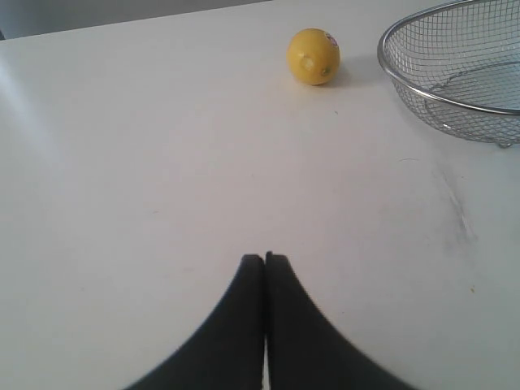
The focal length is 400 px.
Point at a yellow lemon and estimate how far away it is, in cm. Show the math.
Location: (313, 52)
Opposite edges: (289, 44), (337, 68)
Size in pixels = √((337 − 289)² + (68 − 44)²) = 54 px
Actual size ≈ 5.8 cm
Depth = focal length × actual size ÷ size in pixels = 400 × 5.8 ÷ 54 = 43.0 cm
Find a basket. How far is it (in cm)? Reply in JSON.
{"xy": [450, 57], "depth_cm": 41.2}
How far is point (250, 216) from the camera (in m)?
0.311
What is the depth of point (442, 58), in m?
0.412
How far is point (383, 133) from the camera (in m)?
0.371
